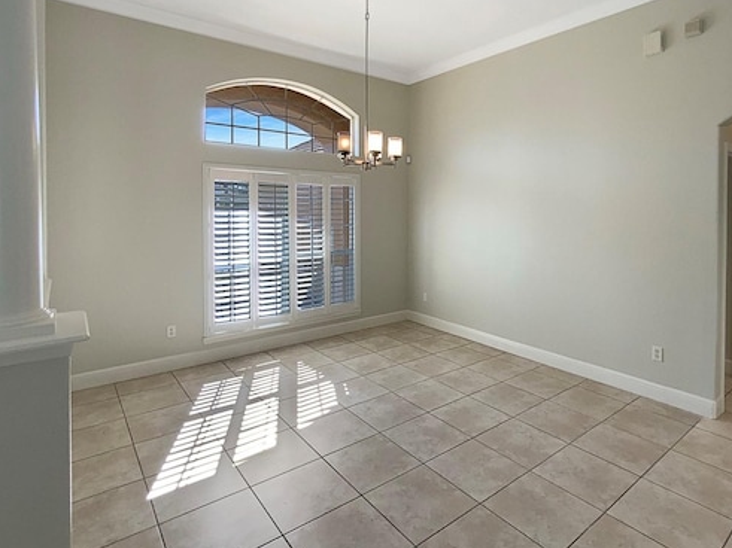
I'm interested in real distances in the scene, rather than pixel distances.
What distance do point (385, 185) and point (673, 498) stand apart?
189 inches

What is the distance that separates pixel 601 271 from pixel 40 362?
13.4ft

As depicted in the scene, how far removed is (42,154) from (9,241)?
2.30 metres

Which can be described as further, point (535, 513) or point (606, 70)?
point (606, 70)

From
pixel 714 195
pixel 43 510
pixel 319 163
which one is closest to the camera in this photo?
pixel 43 510

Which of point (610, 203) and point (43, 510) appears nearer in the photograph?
point (43, 510)

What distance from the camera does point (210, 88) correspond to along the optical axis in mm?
4761

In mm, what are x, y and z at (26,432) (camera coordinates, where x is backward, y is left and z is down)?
(-1595, 1162, 552)

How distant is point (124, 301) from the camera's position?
14.4ft

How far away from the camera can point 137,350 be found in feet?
14.7

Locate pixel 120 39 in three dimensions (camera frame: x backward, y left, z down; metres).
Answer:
(-4.27, 2.19, -2.10)

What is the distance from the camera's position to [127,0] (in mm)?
4227

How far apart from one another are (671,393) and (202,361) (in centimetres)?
454

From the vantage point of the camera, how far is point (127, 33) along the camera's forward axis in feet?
14.1

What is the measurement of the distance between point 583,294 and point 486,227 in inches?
56.8

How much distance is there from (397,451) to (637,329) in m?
2.44

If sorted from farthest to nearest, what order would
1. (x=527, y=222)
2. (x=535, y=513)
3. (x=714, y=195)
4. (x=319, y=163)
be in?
(x=319, y=163) > (x=527, y=222) > (x=714, y=195) > (x=535, y=513)

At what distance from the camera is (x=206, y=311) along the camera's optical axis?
4.82m

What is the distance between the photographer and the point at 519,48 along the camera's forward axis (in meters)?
4.63

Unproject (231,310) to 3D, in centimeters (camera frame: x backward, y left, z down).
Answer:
(-498, 146, 41)

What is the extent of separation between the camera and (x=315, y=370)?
4557mm

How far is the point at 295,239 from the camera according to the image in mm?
5316

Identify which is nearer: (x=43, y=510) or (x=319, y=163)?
(x=43, y=510)
